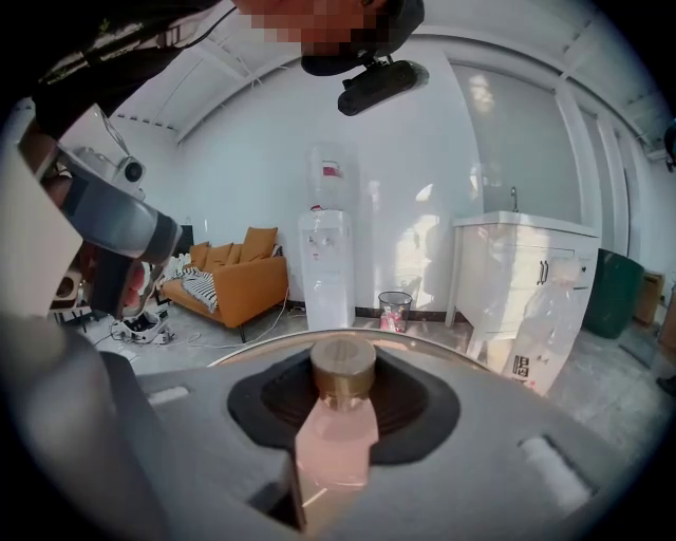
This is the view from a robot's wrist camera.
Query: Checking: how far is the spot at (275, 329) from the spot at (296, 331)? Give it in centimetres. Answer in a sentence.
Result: Between the spot at (275, 329) and the spot at (296, 331), the distance is 19.3 cm.
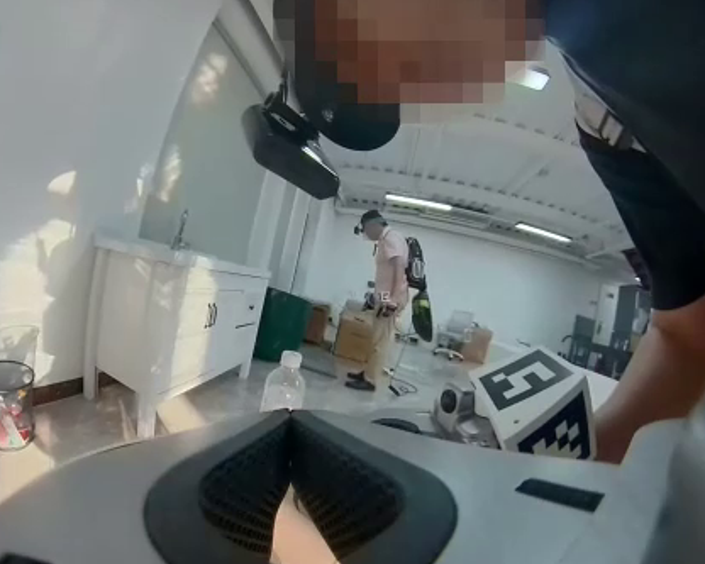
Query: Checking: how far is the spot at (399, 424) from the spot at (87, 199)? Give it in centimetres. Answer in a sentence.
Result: Between the spot at (399, 424) and the spot at (87, 199), the distance is 136.2 cm.
